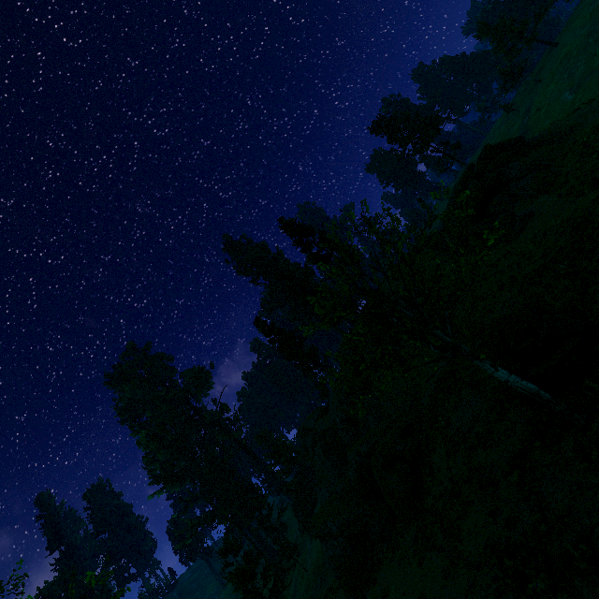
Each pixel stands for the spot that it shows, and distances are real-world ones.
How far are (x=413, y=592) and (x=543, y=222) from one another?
22.2 metres

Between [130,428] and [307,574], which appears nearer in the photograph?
[307,574]

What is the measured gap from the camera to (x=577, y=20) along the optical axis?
146ft

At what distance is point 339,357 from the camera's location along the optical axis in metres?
9.67

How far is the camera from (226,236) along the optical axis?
69938mm

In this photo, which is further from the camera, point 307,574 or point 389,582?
point 307,574

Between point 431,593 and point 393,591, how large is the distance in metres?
5.27

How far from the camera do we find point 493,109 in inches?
3091

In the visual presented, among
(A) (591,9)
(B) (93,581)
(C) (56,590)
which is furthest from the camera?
(C) (56,590)

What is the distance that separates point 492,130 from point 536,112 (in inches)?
966

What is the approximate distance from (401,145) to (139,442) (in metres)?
86.3

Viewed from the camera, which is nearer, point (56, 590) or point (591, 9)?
point (591, 9)

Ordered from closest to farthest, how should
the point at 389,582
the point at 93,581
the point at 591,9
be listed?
1. the point at 93,581
2. the point at 389,582
3. the point at 591,9

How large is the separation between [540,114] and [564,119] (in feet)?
84.2

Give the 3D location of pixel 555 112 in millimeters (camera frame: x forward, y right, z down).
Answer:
(39531, 33787, -24645)

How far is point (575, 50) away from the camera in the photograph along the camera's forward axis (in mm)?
39375

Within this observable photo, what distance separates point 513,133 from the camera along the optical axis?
167ft

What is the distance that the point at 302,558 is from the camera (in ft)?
170

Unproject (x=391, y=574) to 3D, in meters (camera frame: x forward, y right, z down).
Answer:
(18.08, 5.56, 16.58)

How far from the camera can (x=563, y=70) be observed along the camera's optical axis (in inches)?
1602

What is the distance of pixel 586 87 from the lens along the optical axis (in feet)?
112

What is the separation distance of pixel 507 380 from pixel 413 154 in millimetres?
52123

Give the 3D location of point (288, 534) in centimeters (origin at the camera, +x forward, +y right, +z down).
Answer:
(6975, -251, 5482)
